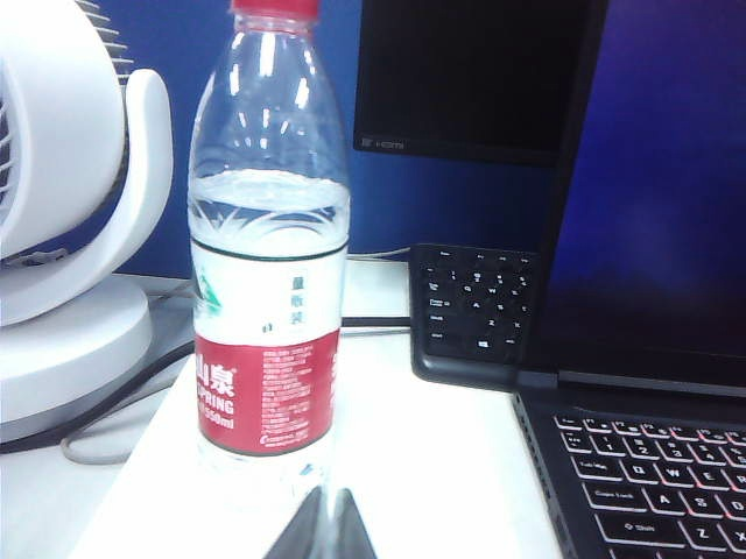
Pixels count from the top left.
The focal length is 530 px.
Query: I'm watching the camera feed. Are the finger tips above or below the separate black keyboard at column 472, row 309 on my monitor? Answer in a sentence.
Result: The finger tips appear below the separate black keyboard at column 472, row 309 in the picture.
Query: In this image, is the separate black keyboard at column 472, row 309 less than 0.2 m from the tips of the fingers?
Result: no
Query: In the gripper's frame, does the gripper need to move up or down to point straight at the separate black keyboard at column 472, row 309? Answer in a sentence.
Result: For pointing at the separate black keyboard at column 472, row 309, the required vertical shift in gripper coordinates is down.
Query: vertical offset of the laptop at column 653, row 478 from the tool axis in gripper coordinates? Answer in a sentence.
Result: The gripper's vertical error to the laptop at column 653, row 478, expressed in its own frame, is 0.136 m down.
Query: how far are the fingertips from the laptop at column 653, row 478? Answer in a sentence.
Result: Right now, the laptop at column 653, row 478 is 0.232 m from the gripper tips.
